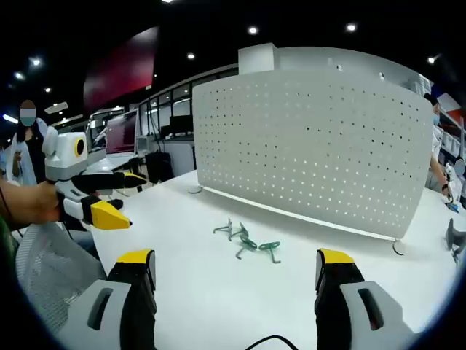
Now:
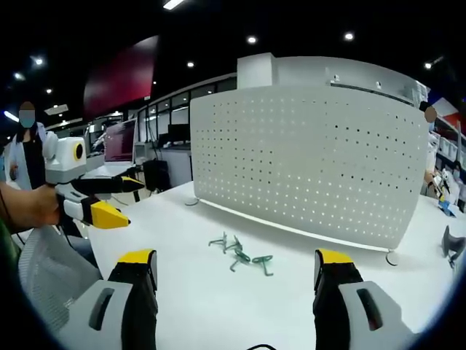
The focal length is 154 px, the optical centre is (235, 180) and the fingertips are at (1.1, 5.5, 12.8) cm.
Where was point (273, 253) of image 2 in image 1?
[280, 240]
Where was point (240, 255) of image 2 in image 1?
[246, 242]
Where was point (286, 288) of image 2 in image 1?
[293, 277]
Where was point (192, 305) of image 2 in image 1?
[196, 296]
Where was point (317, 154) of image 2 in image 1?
[323, 138]
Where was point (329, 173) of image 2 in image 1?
[335, 158]
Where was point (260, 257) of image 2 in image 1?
[267, 244]
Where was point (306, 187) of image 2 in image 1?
[312, 172]
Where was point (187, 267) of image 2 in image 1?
[191, 257]
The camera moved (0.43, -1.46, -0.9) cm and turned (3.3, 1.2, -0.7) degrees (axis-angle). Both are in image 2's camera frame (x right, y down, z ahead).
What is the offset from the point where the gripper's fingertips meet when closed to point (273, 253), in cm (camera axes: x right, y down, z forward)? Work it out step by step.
In image 1: (280, 240)
Lens distortion: small
Corrected for the turn = (280, 240) rotated by (-3.3, -1.2, 0.7) degrees = (277, 251)
Disparity in x = 277 - 273 = 4 px, too small to triangulate
Depth ≈ 31.1 cm
Right of the camera ≈ 8.5 cm
Down from the camera ≈ 16.4 cm
From the fingertips = (right, down, depth) - fingertips = (8.5, 16.4, 31.1) - (1.1, 5.5, 12.8) = (7.4, 10.9, 18.3) cm
If I closed now, would that point be between the fingertips? no
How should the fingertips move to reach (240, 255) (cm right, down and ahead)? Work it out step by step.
In image 1: (246, 242)
Lens distortion: small
Corrected for the turn = (246, 242) rotated by (-3.3, -1.2, 0.7) degrees = (242, 253)
Disparity in x = 242 - 240 = 2 px, too small to triangulate
Depth ≈ 29.8 cm
Right of the camera ≈ 1.1 cm
Down from the camera ≈ 15.8 cm
From the fingertips = (right, down, depth) - fingertips = (1.1, 15.8, 29.8) - (1.1, 5.5, 12.8) = (0.0, 10.3, 17.0) cm
If I closed now, would that point be between the fingertips? no
